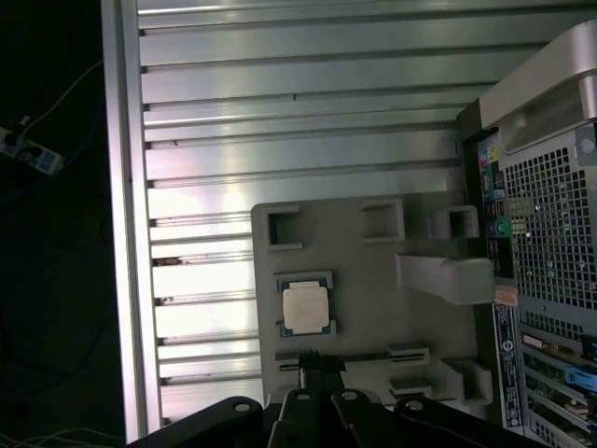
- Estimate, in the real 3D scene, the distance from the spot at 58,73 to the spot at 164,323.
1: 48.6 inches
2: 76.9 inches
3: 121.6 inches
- 1
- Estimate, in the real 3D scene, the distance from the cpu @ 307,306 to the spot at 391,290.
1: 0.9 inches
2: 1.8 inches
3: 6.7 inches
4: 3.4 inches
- 4
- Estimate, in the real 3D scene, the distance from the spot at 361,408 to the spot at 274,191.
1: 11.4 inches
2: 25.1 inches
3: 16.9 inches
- 1
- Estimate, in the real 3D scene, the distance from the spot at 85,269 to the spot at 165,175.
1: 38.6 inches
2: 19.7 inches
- 1
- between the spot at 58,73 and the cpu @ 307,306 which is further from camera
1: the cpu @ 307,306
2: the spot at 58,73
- 2
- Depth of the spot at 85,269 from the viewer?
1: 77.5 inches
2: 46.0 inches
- 2
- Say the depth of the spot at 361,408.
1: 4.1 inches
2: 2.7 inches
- 1
